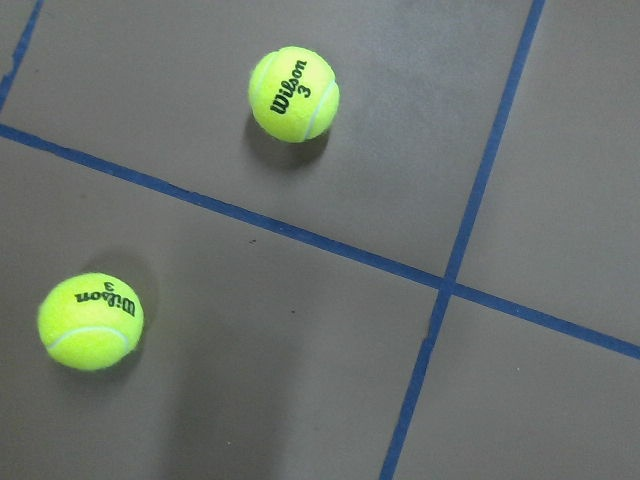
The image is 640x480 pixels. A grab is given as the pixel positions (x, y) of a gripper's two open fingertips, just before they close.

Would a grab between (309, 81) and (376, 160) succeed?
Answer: No

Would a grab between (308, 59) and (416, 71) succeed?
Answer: No

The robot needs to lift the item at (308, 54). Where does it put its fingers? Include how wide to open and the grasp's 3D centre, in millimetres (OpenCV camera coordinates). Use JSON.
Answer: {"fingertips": [[237, 108], [351, 91]], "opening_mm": 88, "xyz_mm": [-20, -106, 352]}

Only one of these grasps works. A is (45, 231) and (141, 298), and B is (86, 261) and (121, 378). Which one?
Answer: B

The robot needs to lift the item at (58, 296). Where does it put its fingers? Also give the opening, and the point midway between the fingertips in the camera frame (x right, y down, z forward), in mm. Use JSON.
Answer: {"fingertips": [[91, 259], [104, 382]], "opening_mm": 89, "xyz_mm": [-162, 60, 335]}

